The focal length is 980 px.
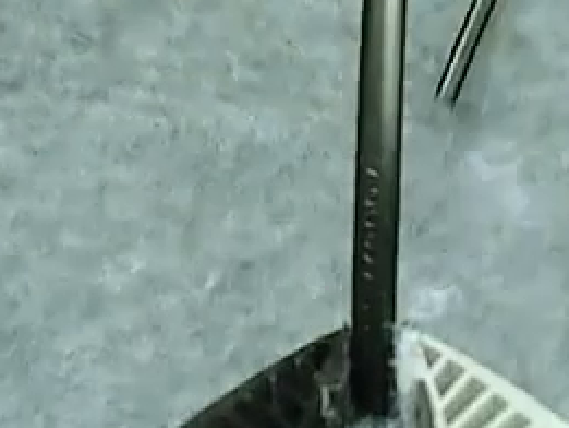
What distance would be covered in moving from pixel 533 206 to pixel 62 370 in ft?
0.427

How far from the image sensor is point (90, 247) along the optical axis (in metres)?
0.260

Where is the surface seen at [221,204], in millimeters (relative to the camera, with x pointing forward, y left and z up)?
(255, 16, 2)

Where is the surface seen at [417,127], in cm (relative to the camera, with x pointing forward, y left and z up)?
(24.7, -3.4, 2.2)

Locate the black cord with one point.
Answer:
[376, 136]

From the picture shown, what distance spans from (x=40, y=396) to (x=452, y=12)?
0.479 ft

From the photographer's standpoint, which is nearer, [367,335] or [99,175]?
[367,335]

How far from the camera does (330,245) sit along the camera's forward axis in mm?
255

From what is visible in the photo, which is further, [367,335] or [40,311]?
[40,311]

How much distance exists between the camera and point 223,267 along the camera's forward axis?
0.258m

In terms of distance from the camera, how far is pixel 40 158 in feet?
0.842

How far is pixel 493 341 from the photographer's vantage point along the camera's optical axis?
25.6 centimetres

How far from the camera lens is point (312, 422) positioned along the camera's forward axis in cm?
11.5

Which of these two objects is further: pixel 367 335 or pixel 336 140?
pixel 336 140

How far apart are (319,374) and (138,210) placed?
0.141m

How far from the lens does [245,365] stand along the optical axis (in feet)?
0.863

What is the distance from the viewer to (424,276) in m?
0.254
